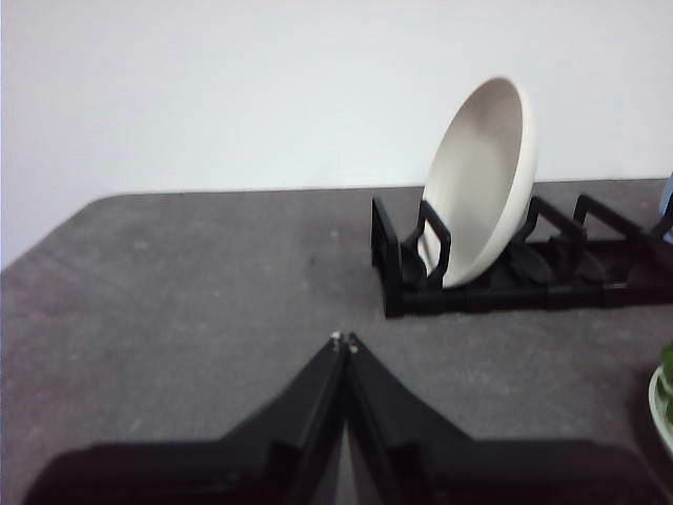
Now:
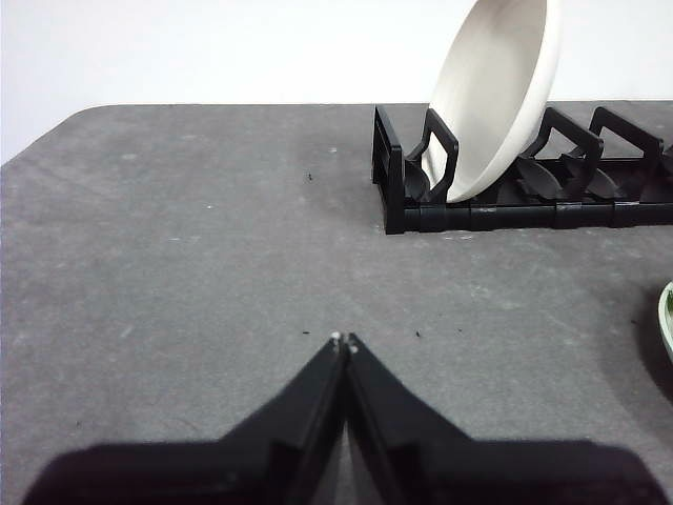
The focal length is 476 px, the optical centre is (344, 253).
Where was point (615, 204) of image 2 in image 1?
[604, 287]
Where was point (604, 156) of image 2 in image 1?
[590, 239]
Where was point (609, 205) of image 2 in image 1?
[598, 288]
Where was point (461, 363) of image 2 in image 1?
hidden
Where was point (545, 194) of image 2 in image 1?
[536, 277]
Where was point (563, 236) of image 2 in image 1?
[555, 318]
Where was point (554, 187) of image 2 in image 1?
[545, 271]
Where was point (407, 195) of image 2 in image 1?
[405, 280]
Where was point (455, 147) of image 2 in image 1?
[448, 238]
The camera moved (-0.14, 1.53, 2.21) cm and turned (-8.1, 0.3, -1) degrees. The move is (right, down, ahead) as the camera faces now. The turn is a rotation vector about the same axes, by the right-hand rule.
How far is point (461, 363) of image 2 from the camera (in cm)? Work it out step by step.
In image 1: hidden, so can't triangulate
Depth by eye ≈ 29.0 cm
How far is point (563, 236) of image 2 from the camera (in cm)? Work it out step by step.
In image 1: (555, 318)
Lens distortion: small
With the camera's turn undone = (555, 318) rotated by (8.1, -0.3, 1) degrees = (549, 254)
Parallax in y = 254 - 236 = 18 px
Pixels from centre = 254 - 253 = 1 px
Depth = (focal length · move down - pixels from centre · move ahead) / parallax = (476 · 1.53 - 1 · 2.21) / 18 = (728.28 - 2.21) / 18 = 726.07 / 18 = 40.3 cm
